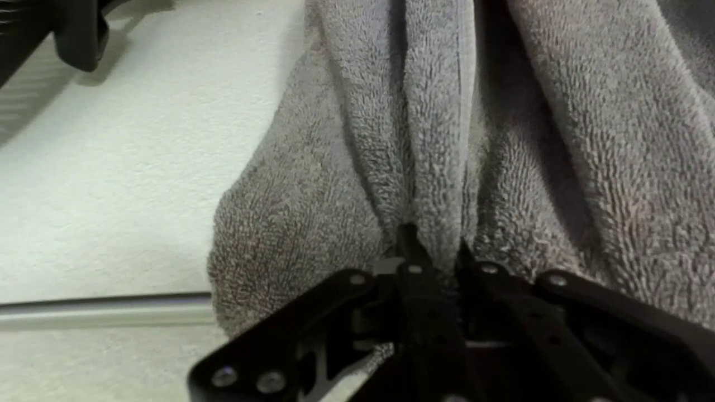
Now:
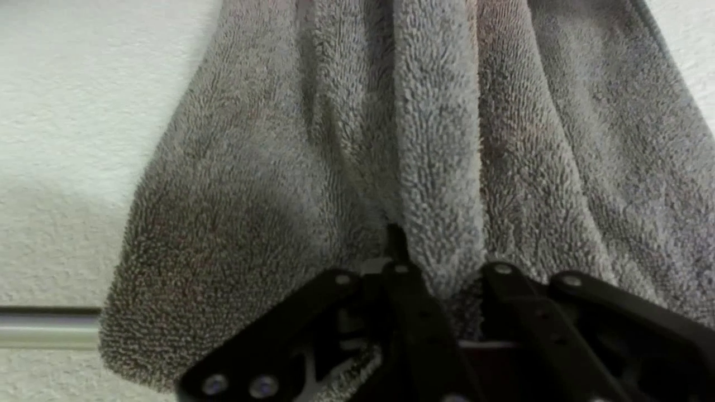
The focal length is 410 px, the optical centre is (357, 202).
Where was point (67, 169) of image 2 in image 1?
[174, 203]
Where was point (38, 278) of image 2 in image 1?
[156, 289]
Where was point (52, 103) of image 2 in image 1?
[161, 153]
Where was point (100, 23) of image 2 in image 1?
[194, 86]
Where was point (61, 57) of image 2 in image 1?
[166, 117]
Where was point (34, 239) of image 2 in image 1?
[152, 259]
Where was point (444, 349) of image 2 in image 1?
on the gripper
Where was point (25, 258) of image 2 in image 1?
[146, 274]
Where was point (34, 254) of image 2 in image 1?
[152, 271]
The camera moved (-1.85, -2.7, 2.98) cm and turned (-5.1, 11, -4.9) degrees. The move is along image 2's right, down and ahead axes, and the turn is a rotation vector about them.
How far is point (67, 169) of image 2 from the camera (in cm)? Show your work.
In image 1: (174, 203)
Lens distortion: small
With the camera's turn undone = (174, 203) rotated by (5.1, -11, 4.9) degrees = (70, 143)
Shift in y = 143 - 169 = -26 px
Pixels from centre = 143 - 202 = -59 px
Depth = (focal length * move down - pixels from centre * move ahead) / shift = (410 * (-2.7) - (-59) * 2.98) / (-26) = (-1107 - (-175.82)) / (-26) = -931.18 / (-26) = 35.8 cm
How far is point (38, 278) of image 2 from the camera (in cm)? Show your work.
In image 1: (156, 289)
Lens distortion: small
With the camera's turn undone = (156, 289) rotated by (5.1, -11, 4.9) degrees = (44, 237)
Shift in y = 237 - 278 = -41 px
Pixels from centre = 237 - 202 = 35 px
Depth = (focal length * move down - pixels from centre * move ahead) / shift = (410 * (-2.7) - 35 * 2.98) / (-41) = (-1107 - 104.3) / (-41) = -1211.3 / (-41) = 29.5 cm
